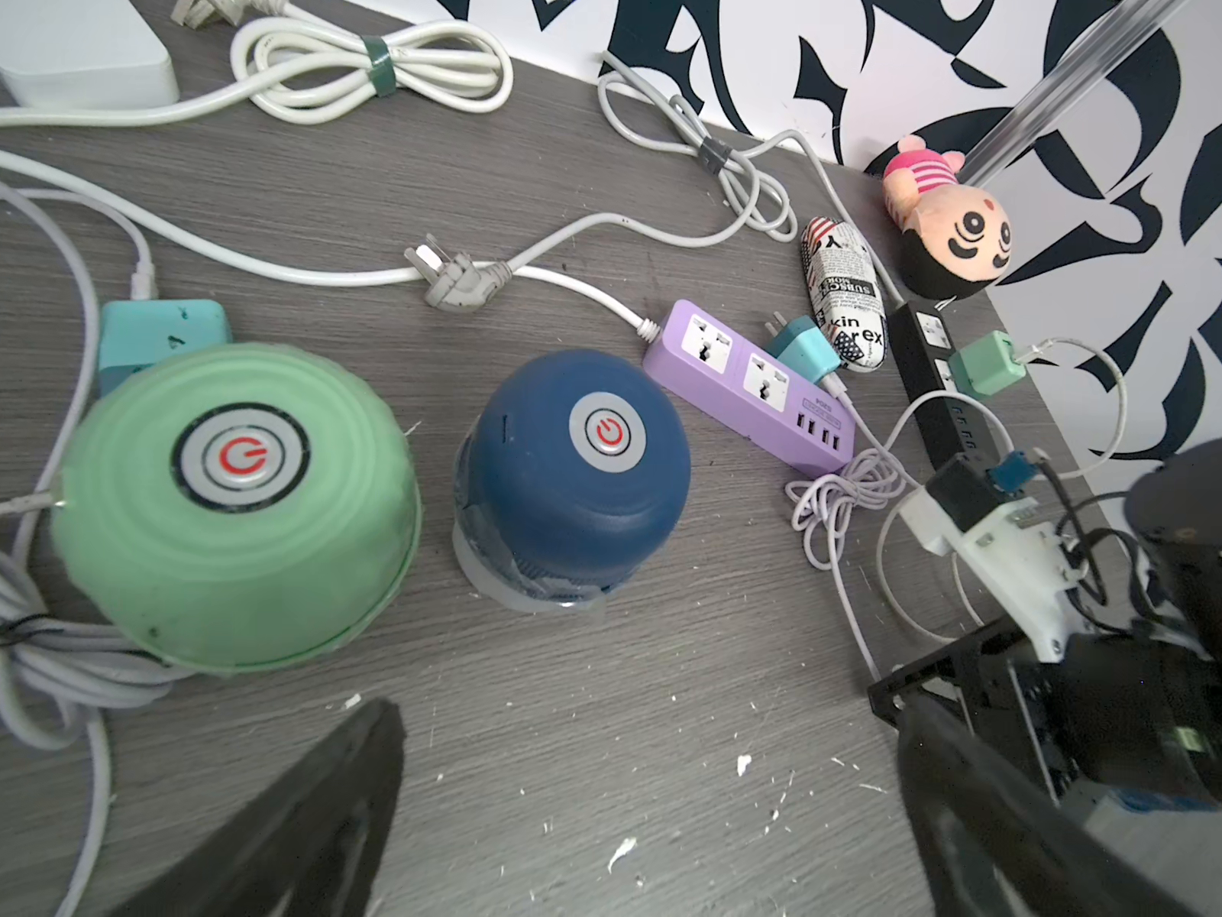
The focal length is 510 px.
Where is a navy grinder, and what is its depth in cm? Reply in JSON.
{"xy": [572, 476], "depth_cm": 16.7}
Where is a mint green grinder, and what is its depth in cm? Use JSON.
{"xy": [231, 510], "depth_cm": 12.6}
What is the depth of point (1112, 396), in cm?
59.3
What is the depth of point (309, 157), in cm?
31.1
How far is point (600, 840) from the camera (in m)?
0.229
